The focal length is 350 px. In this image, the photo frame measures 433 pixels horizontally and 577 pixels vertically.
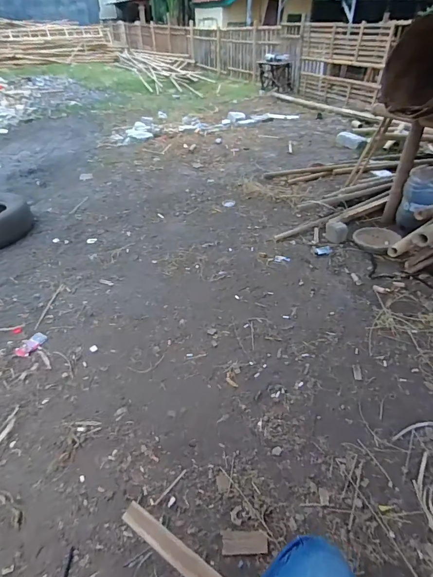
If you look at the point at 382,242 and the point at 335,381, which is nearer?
the point at 335,381

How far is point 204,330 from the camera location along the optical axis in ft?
4.88

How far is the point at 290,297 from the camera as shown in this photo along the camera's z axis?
1.62 metres

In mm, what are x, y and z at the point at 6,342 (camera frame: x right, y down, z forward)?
(-900, 231, 1502)

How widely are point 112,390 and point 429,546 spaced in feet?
3.41

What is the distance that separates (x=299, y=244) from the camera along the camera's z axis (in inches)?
77.30

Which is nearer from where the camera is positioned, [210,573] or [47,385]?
[210,573]

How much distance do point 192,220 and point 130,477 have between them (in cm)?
154.2

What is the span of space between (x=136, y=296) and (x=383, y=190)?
1611mm

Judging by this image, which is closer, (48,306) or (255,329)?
(255,329)

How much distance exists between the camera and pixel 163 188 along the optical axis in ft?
8.44

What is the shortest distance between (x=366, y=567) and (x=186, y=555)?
23.69 inches

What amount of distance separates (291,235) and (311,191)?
536mm

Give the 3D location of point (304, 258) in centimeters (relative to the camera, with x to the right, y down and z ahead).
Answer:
(47.1, -16.0, 186.8)

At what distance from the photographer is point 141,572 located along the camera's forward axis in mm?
876

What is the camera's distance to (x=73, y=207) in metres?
2.41

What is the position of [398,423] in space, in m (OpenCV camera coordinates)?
(0.577, 0.430, 1.112)

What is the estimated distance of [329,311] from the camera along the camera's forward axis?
5.097 feet

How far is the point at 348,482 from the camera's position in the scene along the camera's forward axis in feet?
3.26

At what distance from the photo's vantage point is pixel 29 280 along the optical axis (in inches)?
72.21

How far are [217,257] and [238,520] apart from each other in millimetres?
1229

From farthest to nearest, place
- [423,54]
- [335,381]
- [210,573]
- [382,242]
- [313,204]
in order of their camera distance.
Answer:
[313,204] → [382,242] → [423,54] → [335,381] → [210,573]

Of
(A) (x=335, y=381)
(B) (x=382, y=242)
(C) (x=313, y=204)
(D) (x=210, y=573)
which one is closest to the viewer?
(D) (x=210, y=573)
